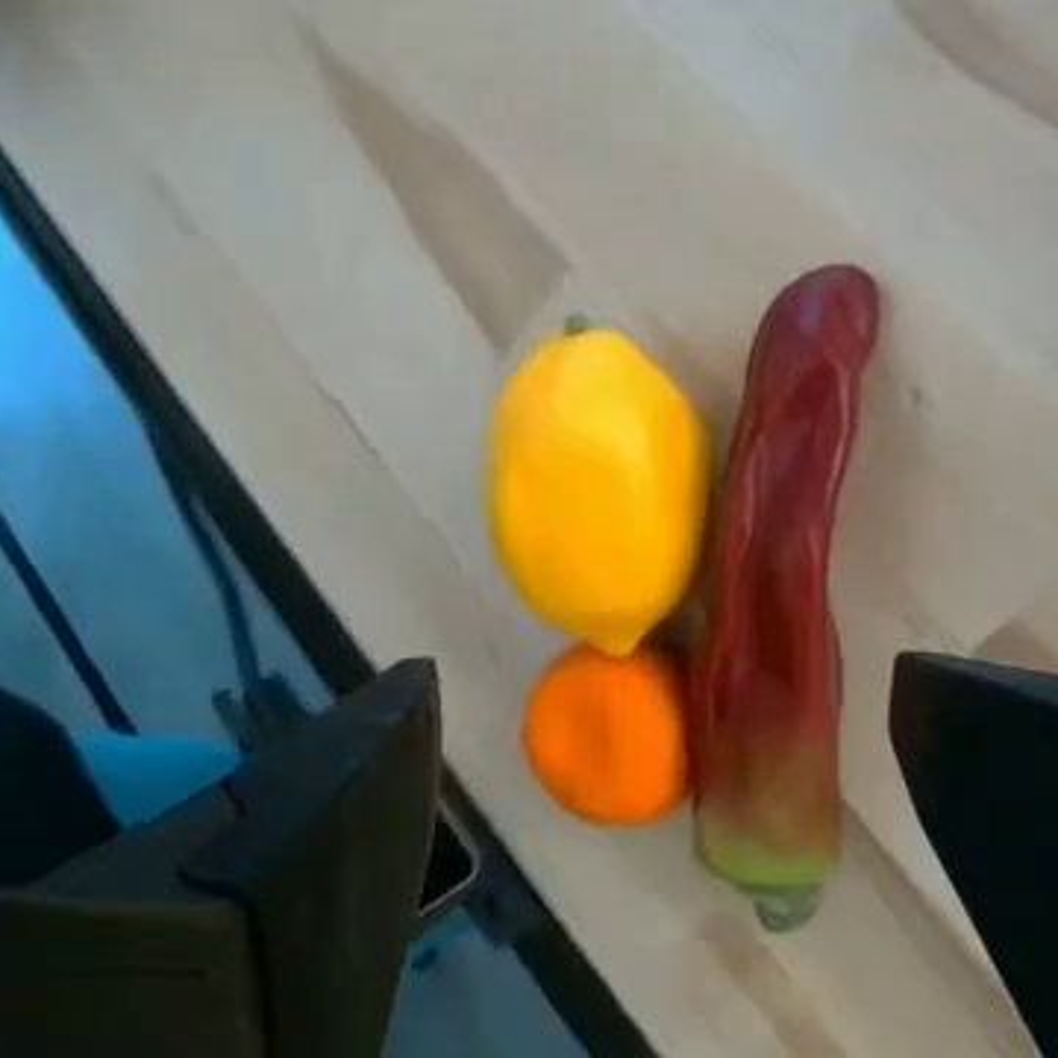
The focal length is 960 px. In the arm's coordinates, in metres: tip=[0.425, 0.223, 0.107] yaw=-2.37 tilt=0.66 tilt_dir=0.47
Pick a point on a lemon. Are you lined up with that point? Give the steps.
Lemon: pixel (601, 515)
Going straight down, the gripper lands at: (945, 550)
Error right in the image ≈ -0.052 m
Error up in the image ≈ 0.008 m
Image right, in the arm's axes = (cos(yaw), sin(yaw)) = (cos(-2.37), sin(-2.37)) = (-0.717, -0.697)
Image up, in the arm's axes = (-sin(yaw), cos(yaw)) = (0.697, -0.717)
Move = error right * image right + error up * image up = -0.052 * (-0.717, -0.697) + 0.008 * (0.697, -0.717) = (0.043, 0.031) m
Target = tip + move = (0.425, 0.223) + (0.043, 0.031) = (0.468, 0.254) m
Length of the move = sqrt(0.043^2 + 0.031^2) = 0.053 m
Lined up (within 0.02 m)? 0.053 >= 0.02, so no
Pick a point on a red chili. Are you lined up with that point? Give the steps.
Red chili: pixel (783, 615)
Going straight down, the gripper lands at: (945, 550)
Error right in the image ≈ -0.020 m
Error up in the image ≈ -0.009 m
Image right, in the arm's axes = (cos(yaw), sin(yaw)) = (cos(-2.37), sin(-2.37)) = (-0.717, -0.697)
Image up, in the arm's axes = (-sin(yaw), cos(yaw)) = (0.697, -0.717)
Move = error right * image right + error up * image up = -0.020 * (-0.717, -0.697) + (-0.009) * (0.697, -0.717) = (0.008, 0.020) m
Target = tip + move = (0.425, 0.223) + (0.008, 0.020) = (0.433, 0.243) m
Length of the move = sqrt(0.008^2 + 0.020^2) = 0.022 m
Lined up (within 0.02 m)? 0.022 >= 0.02, so no
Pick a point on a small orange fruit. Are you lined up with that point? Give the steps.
Small orange fruit: pixel (609, 733)
Going straight down, the gripper lands at: (945, 550)
Error right in the image ≈ -0.059 m
Error up in the image ≈ -0.042 m
Image right, in the arm's axes = (cos(yaw), sin(yaw)) = (cos(-2.37), sin(-2.37)) = (-0.717, -0.697)
Image up, in the arm's axes = (-sin(yaw), cos(yaw)) = (0.697, -0.717)
Move = error right * image right + error up * image up = -0.059 * (-0.717, -0.697) + (-0.042) * (0.697, -0.717) = (0.013, 0.071) m
Target = tip + move = (0.425, 0.223) + (0.013, 0.071) = (0.438, 0.294) m
Length of the move = sqrt(0.013^2 + 0.071^2) = 0.072 m
Lined up (within 0.02 m)? 0.072 >= 0.02, so no
